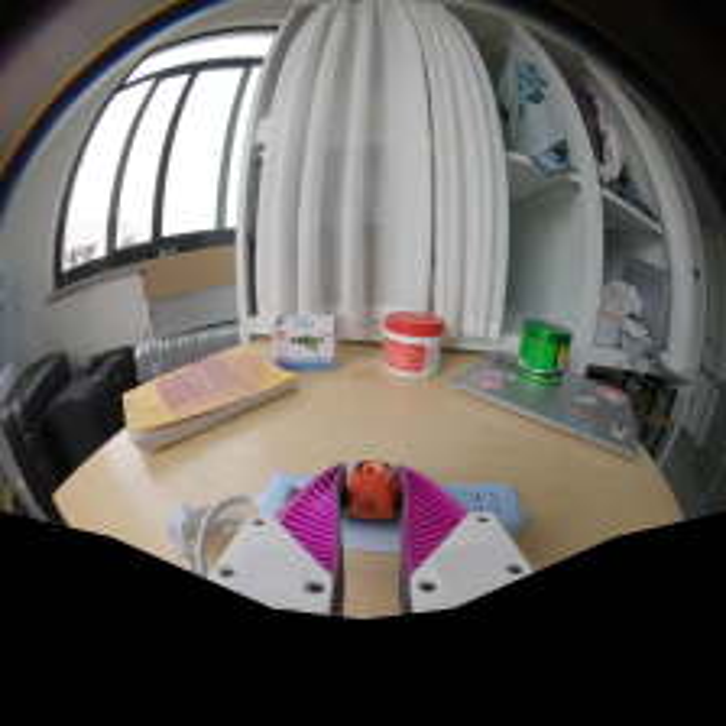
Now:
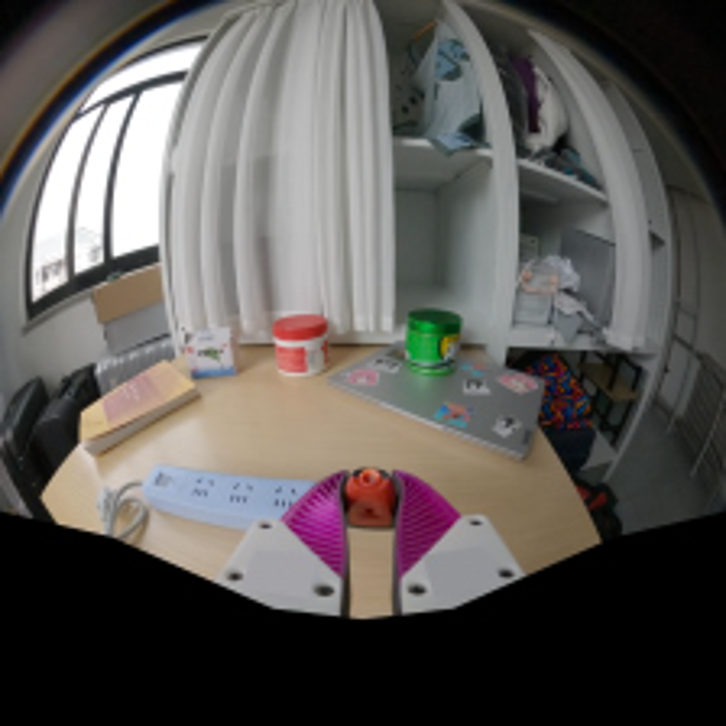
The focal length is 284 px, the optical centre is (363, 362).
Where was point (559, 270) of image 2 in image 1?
[627, 295]
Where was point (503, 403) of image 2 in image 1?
[609, 412]
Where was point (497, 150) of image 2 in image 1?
[584, 177]
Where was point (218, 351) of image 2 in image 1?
[317, 340]
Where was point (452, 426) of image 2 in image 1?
[582, 429]
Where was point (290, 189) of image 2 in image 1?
[401, 181]
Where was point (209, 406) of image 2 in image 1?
[309, 402]
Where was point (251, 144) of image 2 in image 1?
[361, 127]
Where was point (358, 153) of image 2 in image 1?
[475, 158]
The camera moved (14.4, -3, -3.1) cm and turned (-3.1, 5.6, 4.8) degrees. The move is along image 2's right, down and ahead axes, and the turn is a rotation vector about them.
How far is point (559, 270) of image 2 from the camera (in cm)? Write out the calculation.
Match in image 1: (627, 295)
Lens distortion: too large to triangulate
Depth ≈ 54.8 cm
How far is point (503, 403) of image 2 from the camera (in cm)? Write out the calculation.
Match in image 1: (609, 412)
Lens distortion: too large to triangulate
Depth ≈ 36.1 cm
